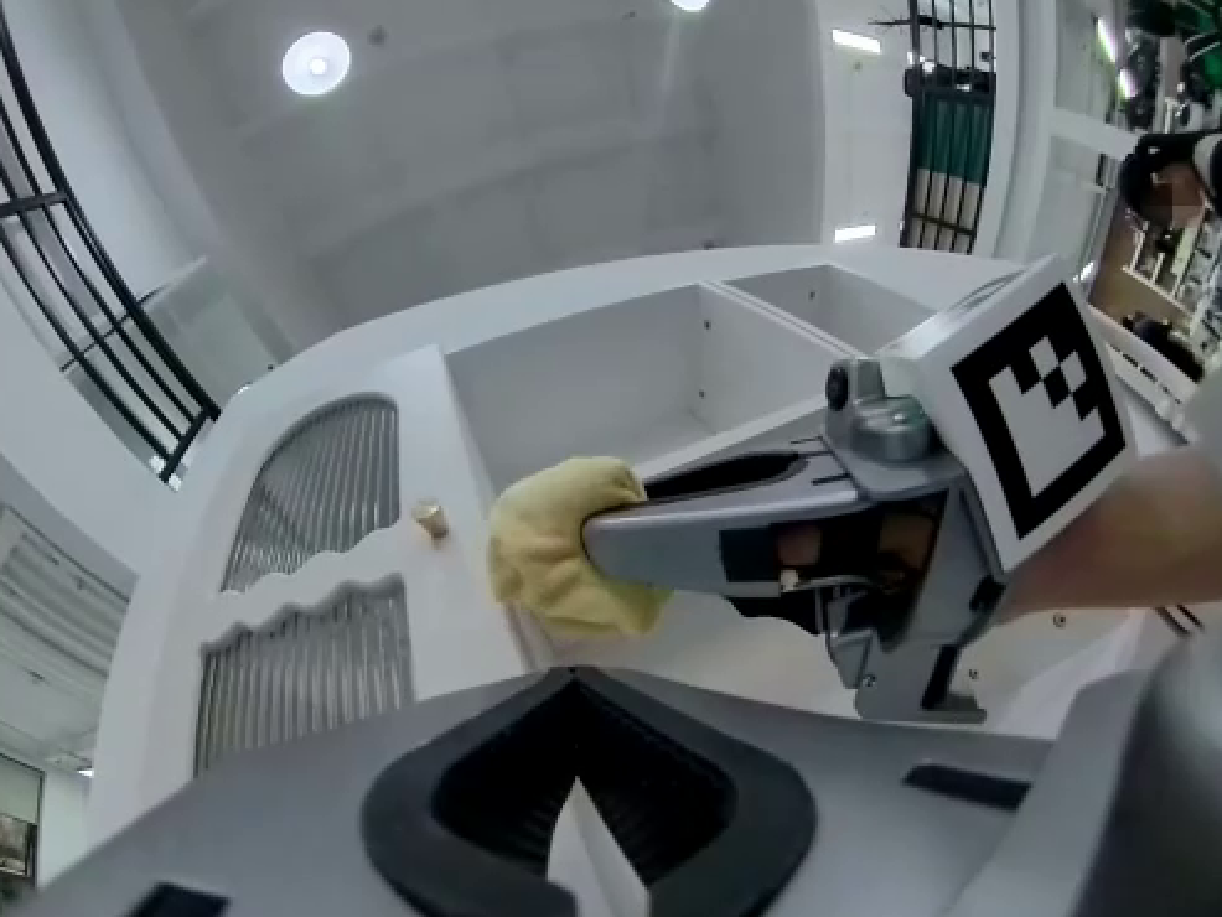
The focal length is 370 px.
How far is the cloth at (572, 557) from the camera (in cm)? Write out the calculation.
Physical span ≈ 7.9 cm
Opposite edges: (550, 467), (592, 638)
Span in pixels = √((592 - 550)² + (638 - 467)²) = 176 px
Distance = focal length · physical span / span in pixels = 370 · 7.9 / 176 = 16.6 cm
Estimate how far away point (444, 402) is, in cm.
35.2
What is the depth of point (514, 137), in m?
2.330
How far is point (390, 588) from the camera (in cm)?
21.7
